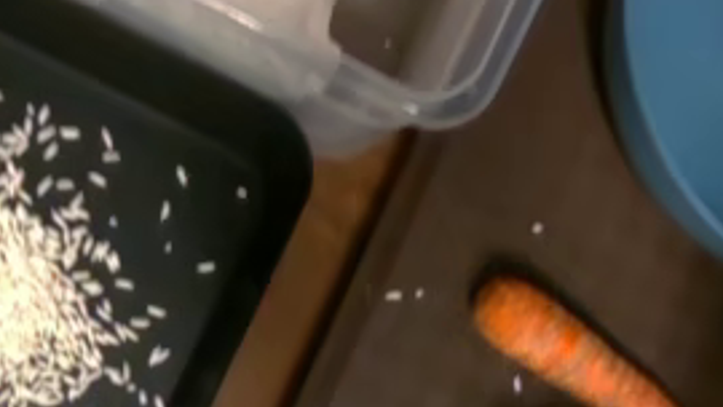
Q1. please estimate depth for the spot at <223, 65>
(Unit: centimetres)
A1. 29.1

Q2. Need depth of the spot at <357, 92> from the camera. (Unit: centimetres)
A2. 26.4

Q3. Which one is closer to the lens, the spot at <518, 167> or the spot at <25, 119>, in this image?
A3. spot at <25, 119>

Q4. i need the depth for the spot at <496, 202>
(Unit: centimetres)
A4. 35.4

